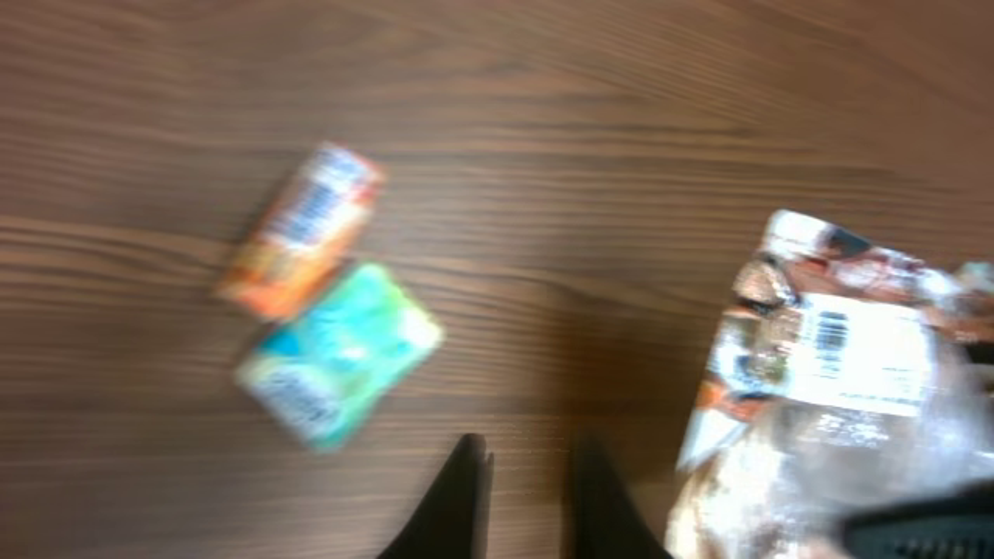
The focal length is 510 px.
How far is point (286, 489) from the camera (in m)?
0.239
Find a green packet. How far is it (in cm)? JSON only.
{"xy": [330, 362], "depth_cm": 22.0}
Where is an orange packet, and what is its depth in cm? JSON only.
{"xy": [288, 261], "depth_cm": 19.5}
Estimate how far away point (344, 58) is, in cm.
25.3
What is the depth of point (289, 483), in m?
0.240
